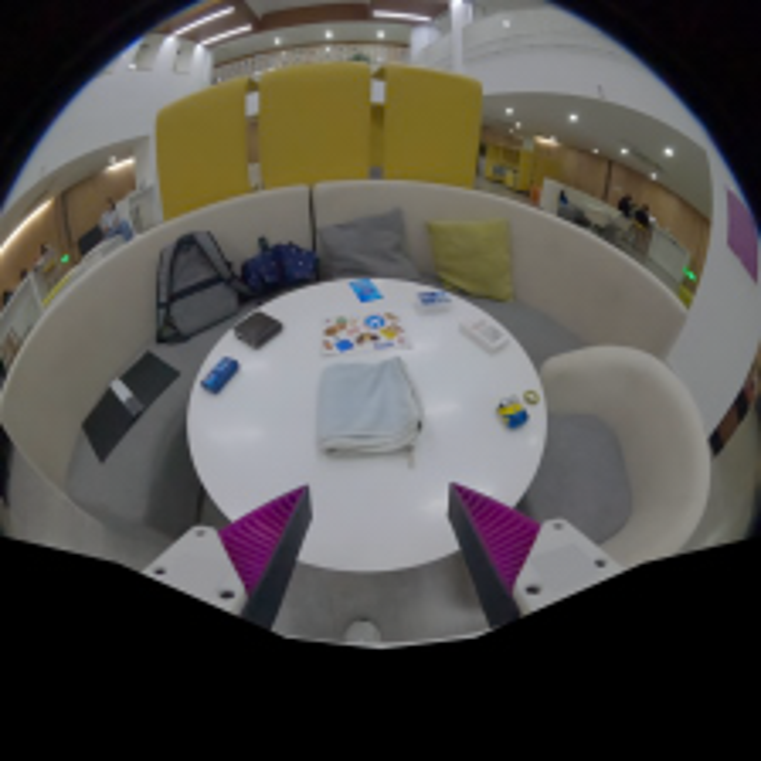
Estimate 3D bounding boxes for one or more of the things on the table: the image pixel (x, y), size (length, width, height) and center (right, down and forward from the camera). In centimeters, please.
blue and yellow object: [511, 412], [5.7, 5.3, 3.0], [26.7, 7.0, 56.4] cm
folded light gray cloth: [361, 405], [19.8, 19.1, 4.6], [-2.4, 4.3, 56.9] cm

